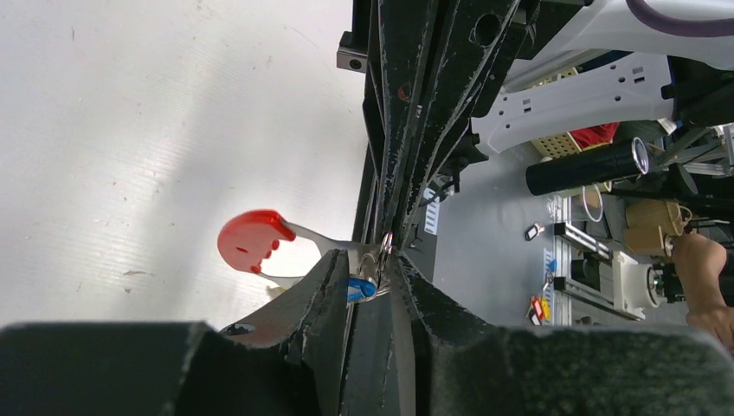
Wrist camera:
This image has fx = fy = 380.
What's the camera depth reading for pixel (196, 152) in mm? Say it as you would aloud. Four hundred two millimetres.
Say which is more distant from the camera: pixel (595, 89) or pixel (90, 129). Pixel (595, 89).
Which of the two, pixel (647, 312) or pixel (102, 77), is further from the camera? Pixel (647, 312).
is the camera less than 200 millimetres away from pixel (43, 230) No.
Work out how far pixel (90, 129) is from pixel (102, 77). In mm, please. Say it as you would aloud. Fifty-five millimetres.
